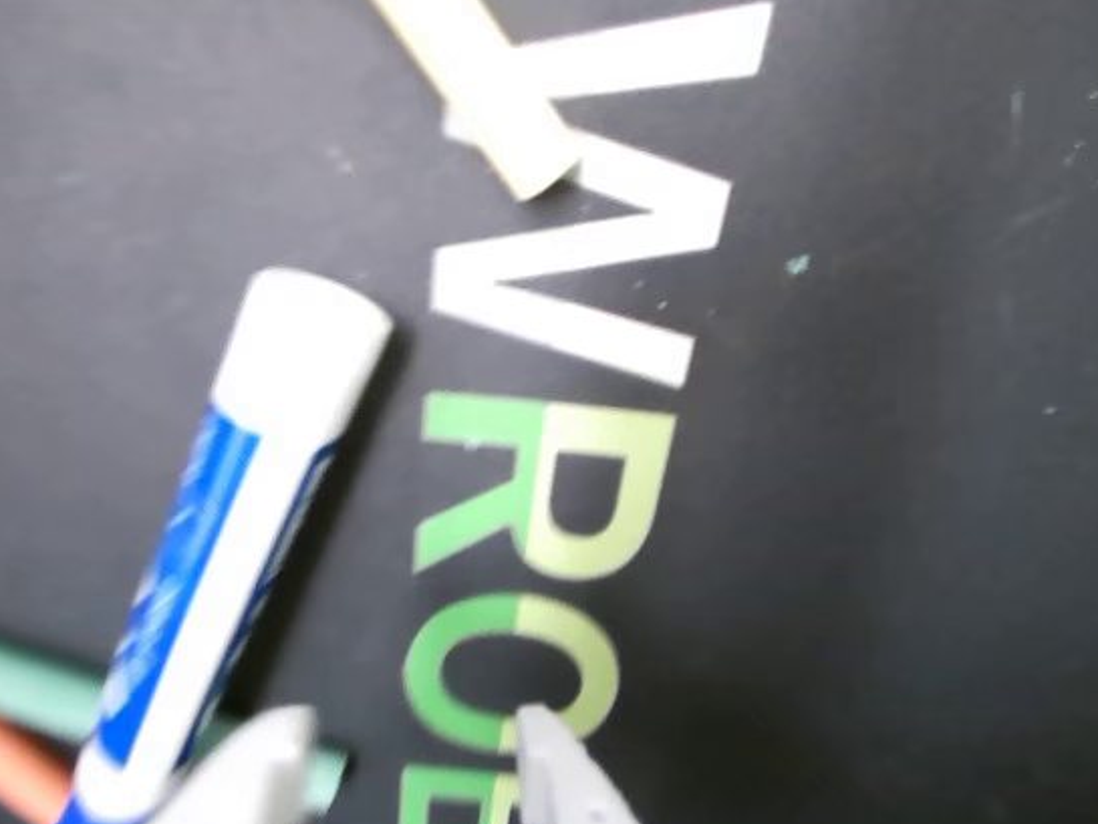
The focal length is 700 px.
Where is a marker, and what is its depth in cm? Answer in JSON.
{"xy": [305, 343], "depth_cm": 8.5}
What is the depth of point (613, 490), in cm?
11.0
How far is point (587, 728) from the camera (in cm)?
13.2
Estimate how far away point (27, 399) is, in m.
0.107
